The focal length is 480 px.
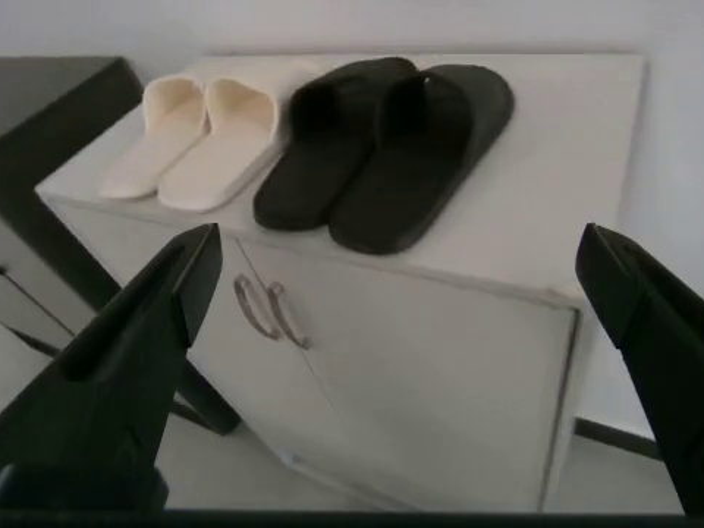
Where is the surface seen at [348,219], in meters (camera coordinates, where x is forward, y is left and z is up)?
(0.352, 0.002, 0.033)

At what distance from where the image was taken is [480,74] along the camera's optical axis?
39.9cm

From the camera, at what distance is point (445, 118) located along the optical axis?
1.189 feet

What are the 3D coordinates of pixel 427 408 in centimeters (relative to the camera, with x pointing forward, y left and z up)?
(48.8, -7.8, -14.8)

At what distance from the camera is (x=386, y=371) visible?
464 mm

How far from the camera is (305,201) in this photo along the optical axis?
0.37m

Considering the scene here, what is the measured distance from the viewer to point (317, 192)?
37.5 cm

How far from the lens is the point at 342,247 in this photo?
357 mm

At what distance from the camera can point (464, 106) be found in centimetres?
35.4

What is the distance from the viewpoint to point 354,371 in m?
0.50

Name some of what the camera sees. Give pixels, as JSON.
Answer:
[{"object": "cream slippers", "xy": [197, 132]}, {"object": "black slippers", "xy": [385, 129]}]
